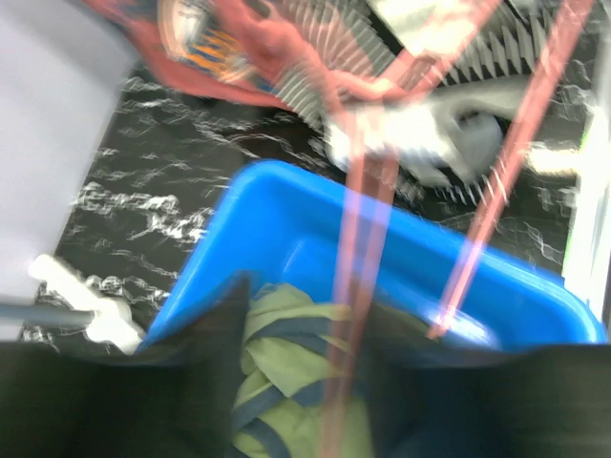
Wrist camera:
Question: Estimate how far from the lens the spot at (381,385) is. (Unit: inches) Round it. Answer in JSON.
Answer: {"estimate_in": 4}

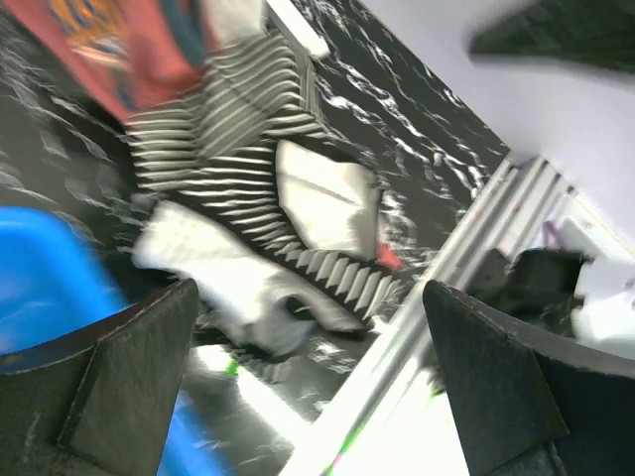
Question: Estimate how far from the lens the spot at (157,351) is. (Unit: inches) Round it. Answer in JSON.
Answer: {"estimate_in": 4}

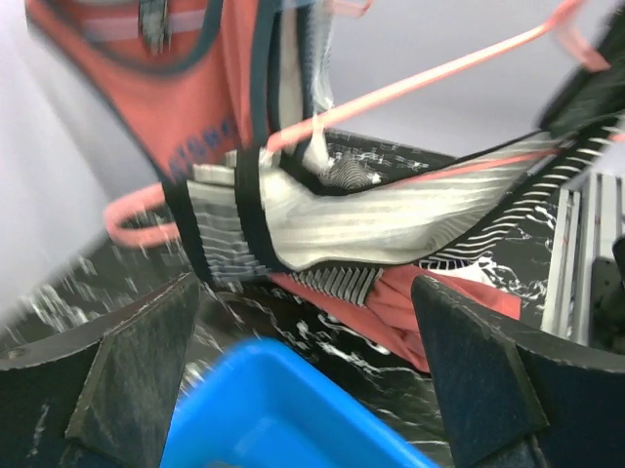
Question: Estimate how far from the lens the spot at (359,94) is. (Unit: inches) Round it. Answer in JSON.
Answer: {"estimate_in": 31}

